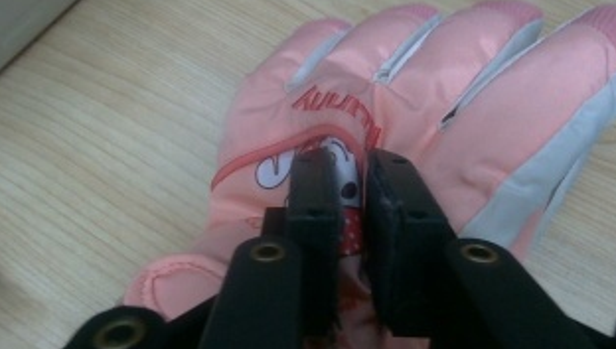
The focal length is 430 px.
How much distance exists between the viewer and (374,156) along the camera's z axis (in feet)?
0.351

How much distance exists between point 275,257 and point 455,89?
3.34 inches

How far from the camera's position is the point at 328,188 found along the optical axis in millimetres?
89

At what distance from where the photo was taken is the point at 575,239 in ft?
0.588

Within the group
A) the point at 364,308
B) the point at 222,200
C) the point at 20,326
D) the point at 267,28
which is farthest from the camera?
the point at 267,28

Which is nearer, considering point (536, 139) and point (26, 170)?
point (536, 139)

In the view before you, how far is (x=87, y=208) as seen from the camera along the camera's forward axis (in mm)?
180

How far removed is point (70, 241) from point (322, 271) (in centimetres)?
13.8

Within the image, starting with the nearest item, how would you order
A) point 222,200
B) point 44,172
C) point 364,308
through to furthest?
point 364,308 → point 222,200 → point 44,172

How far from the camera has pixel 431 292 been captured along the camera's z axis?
78mm

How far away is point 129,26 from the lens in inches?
8.68

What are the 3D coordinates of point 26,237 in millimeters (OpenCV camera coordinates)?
(-115, 26, 174)

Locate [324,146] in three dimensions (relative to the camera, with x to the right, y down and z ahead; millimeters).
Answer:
(5, -8, 123)

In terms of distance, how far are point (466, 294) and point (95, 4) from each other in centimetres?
23.9

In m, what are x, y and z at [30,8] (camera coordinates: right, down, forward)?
(-0.132, -0.079, 0.201)

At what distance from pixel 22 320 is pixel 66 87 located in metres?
0.107

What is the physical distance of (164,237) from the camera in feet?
0.576

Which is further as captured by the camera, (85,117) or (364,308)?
(85,117)

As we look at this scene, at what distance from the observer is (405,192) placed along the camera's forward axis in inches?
3.37

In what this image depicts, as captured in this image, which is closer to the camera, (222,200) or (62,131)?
(222,200)

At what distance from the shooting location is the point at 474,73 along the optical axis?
12.9 centimetres

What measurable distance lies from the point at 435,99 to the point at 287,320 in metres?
0.093
